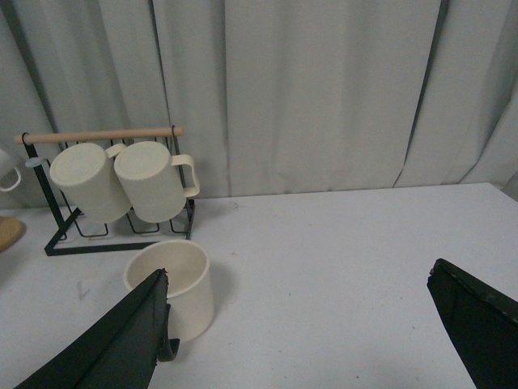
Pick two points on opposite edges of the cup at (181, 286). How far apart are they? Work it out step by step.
Physical size ≈ 11.6 cm
Endpoints: (147, 247), (211, 320)
Size in the image = √((211 - 147)² + (320 - 247)²) = 97 px
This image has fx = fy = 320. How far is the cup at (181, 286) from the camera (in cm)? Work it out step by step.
Depth = focal length · physical size / size in the image = 320 · 11.6 / 97 = 38.3 cm
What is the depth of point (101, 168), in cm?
42.4
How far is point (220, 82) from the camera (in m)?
0.509
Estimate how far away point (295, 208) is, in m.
0.619
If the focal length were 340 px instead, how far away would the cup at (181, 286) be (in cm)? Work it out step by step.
Depth = focal length · physical size / size in the image = 340 · 11.6 / 97 = 40.7 cm
